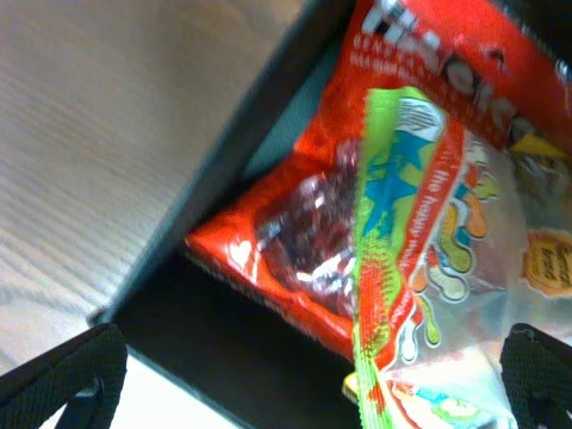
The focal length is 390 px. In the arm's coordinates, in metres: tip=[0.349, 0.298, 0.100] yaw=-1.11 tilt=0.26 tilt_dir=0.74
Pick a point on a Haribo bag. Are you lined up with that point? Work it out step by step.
Haribo bag: at (274, 243)
Where the gripper would land: (324, 271)
Offset right in the picture: about -0.021 m
Offset up in the picture: about 0.010 m
Picture right, in the arm's axes = (cos(yaw), sin(yaw)) = (cos(-1.11), sin(-1.11)) = (0.445, -0.896)
Picture up, in the arm's axes = (-sin(yaw), cos(yaw)) = (0.896, 0.445)
Move = offset right * picture right + offset up * picture up = -0.021 * (0.445, -0.896) + 0.010 * (0.896, 0.445) = (0.000, 0.023) m
New position = tip + move = (0.349, 0.298) + (0.000, 0.023) = (0.349, 0.321) m
Distance to move = sqrt(0.000^2 + 0.023^2) = 0.023 m
Lined up (within 0.02 m)? 0.023 >= 0.02, so no
